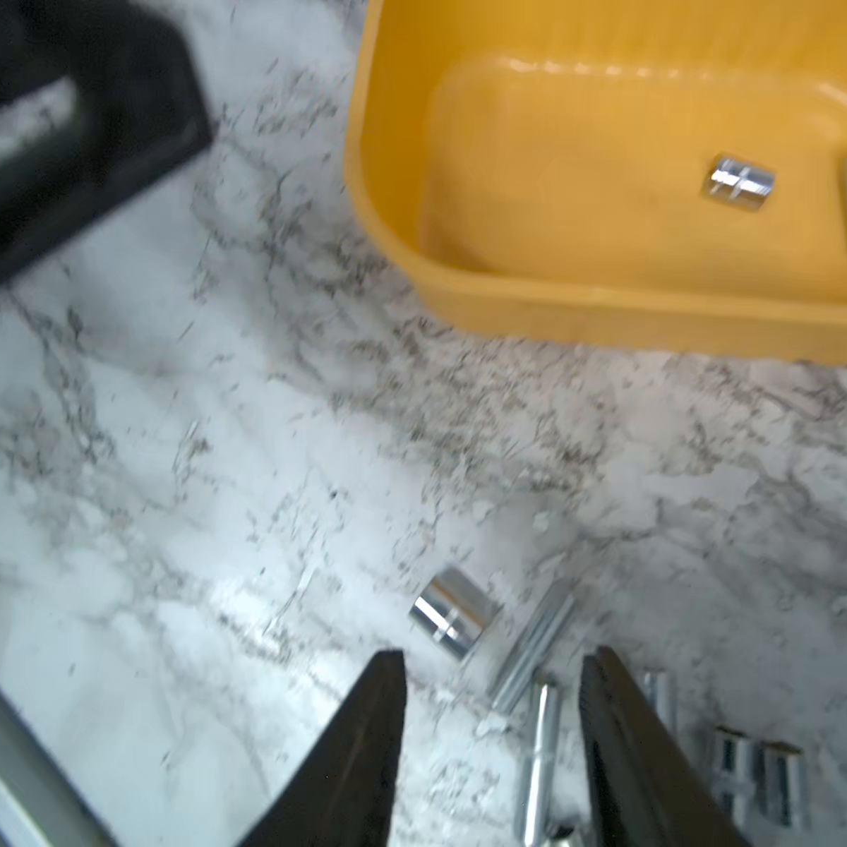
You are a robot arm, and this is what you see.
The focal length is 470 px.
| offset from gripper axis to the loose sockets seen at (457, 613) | 15 millimetres left, 60 millimetres down |
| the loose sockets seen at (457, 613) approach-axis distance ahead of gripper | 70 millimetres |
